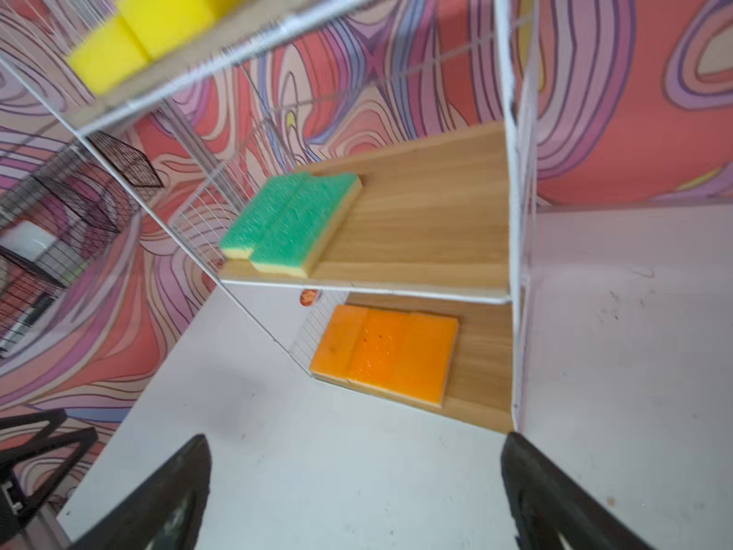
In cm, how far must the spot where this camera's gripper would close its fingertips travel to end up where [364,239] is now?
18.9

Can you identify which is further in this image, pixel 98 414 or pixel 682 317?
pixel 98 414

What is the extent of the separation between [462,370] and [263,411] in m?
0.324

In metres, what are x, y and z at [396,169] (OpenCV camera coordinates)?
(0.028, -0.100, 0.315)

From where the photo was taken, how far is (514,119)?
125 millimetres

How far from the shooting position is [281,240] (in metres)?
0.283

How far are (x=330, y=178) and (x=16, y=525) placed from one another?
15.35 inches

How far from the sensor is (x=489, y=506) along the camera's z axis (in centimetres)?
33.1

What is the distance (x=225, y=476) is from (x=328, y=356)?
228 millimetres

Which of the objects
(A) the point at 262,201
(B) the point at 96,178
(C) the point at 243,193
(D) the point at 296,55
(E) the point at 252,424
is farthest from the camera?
(C) the point at 243,193

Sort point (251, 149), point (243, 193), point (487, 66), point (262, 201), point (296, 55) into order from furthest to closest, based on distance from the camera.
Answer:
point (243, 193) → point (251, 149) → point (296, 55) → point (487, 66) → point (262, 201)

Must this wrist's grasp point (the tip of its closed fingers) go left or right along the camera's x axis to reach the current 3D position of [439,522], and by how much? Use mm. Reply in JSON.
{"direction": "right", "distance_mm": 84}

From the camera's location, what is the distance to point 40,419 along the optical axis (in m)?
0.331

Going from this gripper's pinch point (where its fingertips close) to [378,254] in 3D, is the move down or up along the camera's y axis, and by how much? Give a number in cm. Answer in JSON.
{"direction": "up", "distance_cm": 6.6}

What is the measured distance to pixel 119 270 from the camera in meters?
0.654

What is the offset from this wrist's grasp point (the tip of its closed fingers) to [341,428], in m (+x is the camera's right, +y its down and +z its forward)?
(-0.032, 0.155, 0.344)

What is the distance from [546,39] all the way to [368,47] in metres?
0.248

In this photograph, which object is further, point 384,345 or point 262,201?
point 384,345

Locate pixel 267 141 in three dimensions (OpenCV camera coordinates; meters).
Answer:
(-0.235, -0.292, 0.707)

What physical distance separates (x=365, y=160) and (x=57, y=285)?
0.525 metres

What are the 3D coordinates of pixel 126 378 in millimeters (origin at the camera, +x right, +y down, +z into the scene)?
(-550, 222, 673)

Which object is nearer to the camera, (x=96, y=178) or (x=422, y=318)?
(x=422, y=318)

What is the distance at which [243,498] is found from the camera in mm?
429

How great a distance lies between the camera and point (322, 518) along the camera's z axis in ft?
1.244

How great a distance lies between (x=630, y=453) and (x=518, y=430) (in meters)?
0.100

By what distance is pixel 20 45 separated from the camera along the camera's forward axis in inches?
20.00

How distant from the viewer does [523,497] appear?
0.278 feet
